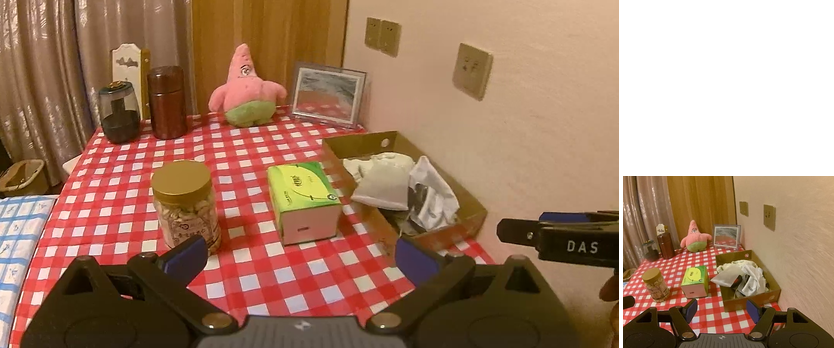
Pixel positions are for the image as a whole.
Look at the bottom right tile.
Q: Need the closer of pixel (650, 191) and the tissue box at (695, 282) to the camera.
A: the tissue box at (695, 282)
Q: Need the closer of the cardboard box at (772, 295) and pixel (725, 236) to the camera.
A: the cardboard box at (772, 295)
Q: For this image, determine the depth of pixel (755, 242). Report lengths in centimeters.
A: 59.7 centimeters
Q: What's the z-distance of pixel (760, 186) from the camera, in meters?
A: 0.391 meters
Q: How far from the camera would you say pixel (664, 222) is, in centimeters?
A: 155.5 centimeters
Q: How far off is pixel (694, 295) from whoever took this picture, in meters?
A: 0.451 meters
